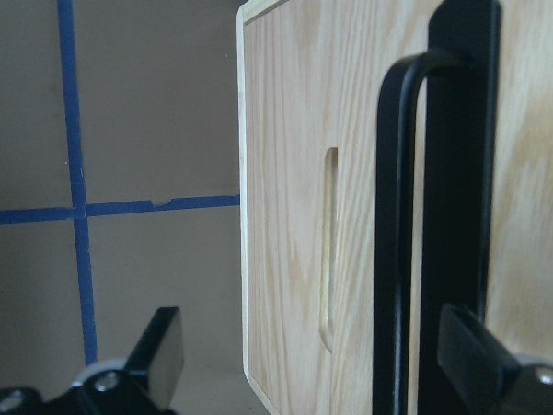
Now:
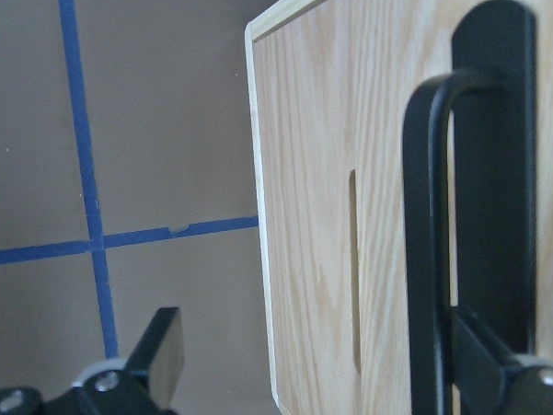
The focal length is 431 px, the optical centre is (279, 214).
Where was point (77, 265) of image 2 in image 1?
[59, 231]
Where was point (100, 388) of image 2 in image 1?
on the gripper
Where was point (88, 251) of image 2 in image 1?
[70, 218]
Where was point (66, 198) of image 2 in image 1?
[52, 165]
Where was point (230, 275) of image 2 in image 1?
[208, 251]
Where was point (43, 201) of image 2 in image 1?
[29, 167]
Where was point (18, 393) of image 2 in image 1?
on the gripper
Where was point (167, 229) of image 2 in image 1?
[149, 202]
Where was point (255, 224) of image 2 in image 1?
[235, 203]
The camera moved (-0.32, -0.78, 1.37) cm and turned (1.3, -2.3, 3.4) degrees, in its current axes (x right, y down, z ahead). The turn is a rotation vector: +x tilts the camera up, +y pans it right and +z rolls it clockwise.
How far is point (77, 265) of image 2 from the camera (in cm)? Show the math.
Match in image 1: (59, 231)
Lens distortion: small
Without the rotation = (59, 231) rotated by (-1.3, 2.3, -3.4) degrees = (82, 253)
Disparity in y = 253 - 265 = -12 px
Pixels from centre = 253 - 214 = 39 px
Depth = (focal length * move down - pixels from centre * move ahead) / disparity = (431 * (-0.78) - 39 * 1.37) / (-12) = (-336.18 - 53.43) / (-12) = -389.61 / (-12) = 32.5 cm
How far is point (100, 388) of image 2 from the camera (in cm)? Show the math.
Match in image 1: it moves with the camera, so can't triangulate
Depth ≈ 9.6 cm
